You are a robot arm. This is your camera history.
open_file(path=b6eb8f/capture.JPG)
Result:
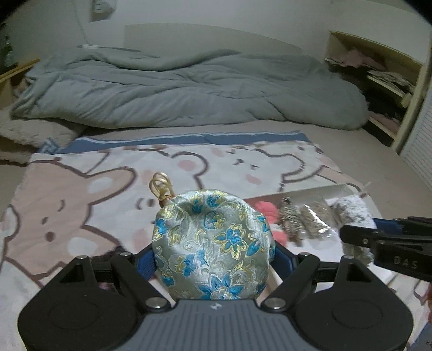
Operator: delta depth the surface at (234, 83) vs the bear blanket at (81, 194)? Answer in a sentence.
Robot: Measured from the camera, the surface at (234, 83) sits behind the bear blanket at (81, 194) by 374 mm.
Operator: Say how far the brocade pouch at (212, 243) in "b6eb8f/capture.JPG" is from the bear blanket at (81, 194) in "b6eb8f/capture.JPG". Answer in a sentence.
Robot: The real-world distance between the brocade pouch at (212, 243) in "b6eb8f/capture.JPG" and the bear blanket at (81, 194) in "b6eb8f/capture.JPG" is approximately 412 mm.
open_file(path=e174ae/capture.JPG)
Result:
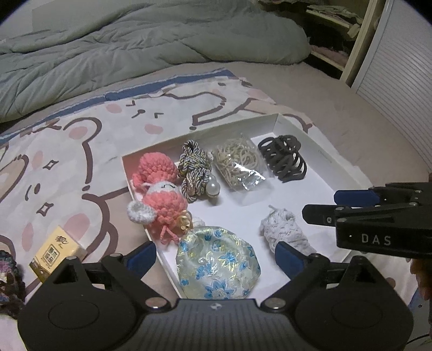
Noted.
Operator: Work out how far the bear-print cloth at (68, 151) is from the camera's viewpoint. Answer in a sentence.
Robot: The camera's distance to the bear-print cloth at (68, 151) comes out to 303 mm.
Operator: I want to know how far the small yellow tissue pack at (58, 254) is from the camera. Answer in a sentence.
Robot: The camera sees the small yellow tissue pack at (58, 254) at a depth of 178 mm.
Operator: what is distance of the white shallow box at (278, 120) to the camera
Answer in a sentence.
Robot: The image puts the white shallow box at (278, 120) at a depth of 385 mm.
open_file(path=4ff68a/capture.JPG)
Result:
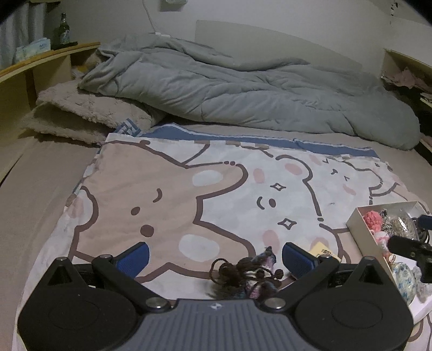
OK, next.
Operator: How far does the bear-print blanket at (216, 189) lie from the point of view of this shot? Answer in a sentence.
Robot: The bear-print blanket at (216, 189) has a depth from the camera of 406 mm.
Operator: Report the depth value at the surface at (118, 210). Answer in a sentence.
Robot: The camera's distance to the surface at (118, 210) comes out to 339 mm.
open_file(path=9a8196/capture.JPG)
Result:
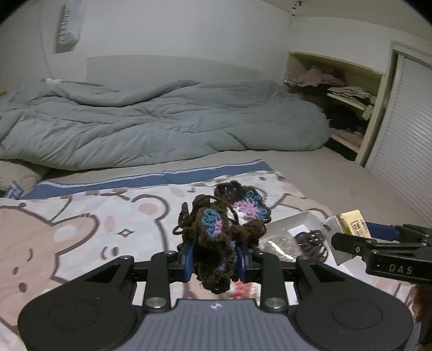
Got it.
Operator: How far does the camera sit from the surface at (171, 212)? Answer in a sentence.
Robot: In this image, the depth of the surface at (171, 212) is roughly 494 mm.
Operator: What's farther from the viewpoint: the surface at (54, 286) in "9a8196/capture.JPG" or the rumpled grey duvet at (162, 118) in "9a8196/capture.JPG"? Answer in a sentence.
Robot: Between the surface at (54, 286) in "9a8196/capture.JPG" and the rumpled grey duvet at (162, 118) in "9a8196/capture.JPG", the more distant from the lens is the rumpled grey duvet at (162, 118) in "9a8196/capture.JPG".
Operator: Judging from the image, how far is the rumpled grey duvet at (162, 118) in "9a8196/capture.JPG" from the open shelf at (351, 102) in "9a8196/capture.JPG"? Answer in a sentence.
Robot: The estimated distance from the open shelf at (351, 102) in "9a8196/capture.JPG" to the rumpled grey duvet at (162, 118) in "9a8196/capture.JPG" is 1109 mm.
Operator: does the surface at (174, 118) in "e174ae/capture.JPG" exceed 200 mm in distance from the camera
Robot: Yes
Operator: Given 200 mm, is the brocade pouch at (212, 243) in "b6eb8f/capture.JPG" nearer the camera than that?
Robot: Yes
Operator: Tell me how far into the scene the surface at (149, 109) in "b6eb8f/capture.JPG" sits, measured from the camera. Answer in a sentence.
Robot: Along the camera's viewing axis, the surface at (149, 109) in "b6eb8f/capture.JPG" is 631 mm out.
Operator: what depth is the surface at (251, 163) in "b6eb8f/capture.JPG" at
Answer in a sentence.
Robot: The image puts the surface at (251, 163) in "b6eb8f/capture.JPG" at a depth of 550 mm.
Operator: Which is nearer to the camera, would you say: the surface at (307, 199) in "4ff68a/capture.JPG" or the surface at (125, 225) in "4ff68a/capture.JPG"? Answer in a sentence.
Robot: Measured from the camera, the closer of the surface at (307, 199) in "4ff68a/capture.JPG" and the surface at (125, 225) in "4ff68a/capture.JPG" is the surface at (125, 225) in "4ff68a/capture.JPG".
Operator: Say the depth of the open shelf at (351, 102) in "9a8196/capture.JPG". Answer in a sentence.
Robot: The open shelf at (351, 102) in "9a8196/capture.JPG" sits 933 mm from the camera.
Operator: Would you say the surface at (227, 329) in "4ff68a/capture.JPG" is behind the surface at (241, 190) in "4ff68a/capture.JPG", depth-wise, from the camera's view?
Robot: No
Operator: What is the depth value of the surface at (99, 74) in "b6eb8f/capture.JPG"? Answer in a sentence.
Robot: From the lens, the surface at (99, 74) in "b6eb8f/capture.JPG" is about 602 mm away.
